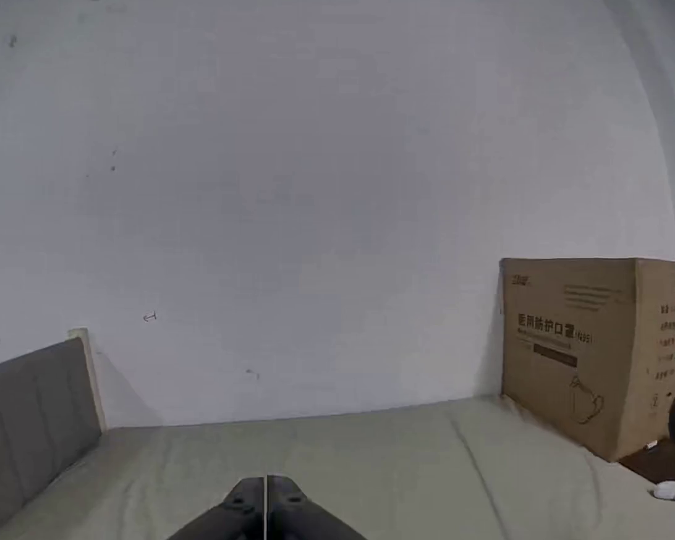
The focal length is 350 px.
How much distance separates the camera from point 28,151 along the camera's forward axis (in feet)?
3.173

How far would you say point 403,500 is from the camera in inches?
24.19

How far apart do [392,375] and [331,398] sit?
22.3cm

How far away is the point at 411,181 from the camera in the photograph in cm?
117.4

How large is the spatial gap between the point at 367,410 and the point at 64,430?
98.8cm

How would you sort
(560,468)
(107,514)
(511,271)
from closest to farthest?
(107,514)
(560,468)
(511,271)

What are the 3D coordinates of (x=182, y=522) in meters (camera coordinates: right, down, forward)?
(-0.290, 0.497, 0.520)

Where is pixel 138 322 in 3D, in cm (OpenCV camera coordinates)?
(-66.1, 16.1, 103.2)

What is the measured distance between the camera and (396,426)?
998mm

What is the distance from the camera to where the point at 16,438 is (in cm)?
52.2

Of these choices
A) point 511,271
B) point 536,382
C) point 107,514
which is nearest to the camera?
point 107,514

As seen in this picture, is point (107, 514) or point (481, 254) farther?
point (481, 254)

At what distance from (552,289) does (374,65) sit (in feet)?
3.059

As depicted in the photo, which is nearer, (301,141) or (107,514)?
(107,514)

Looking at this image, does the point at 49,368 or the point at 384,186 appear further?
the point at 384,186

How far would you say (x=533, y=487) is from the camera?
60.0cm

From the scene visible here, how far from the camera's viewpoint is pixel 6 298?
3.080 ft

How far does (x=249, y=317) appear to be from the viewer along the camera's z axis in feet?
3.578

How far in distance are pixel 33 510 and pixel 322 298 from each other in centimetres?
102.8

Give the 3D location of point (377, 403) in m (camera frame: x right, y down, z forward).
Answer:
(0.151, 0.449, 1.150)

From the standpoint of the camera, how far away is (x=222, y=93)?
108.5 cm

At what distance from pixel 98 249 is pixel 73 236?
12.2 cm

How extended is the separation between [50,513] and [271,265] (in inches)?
37.02
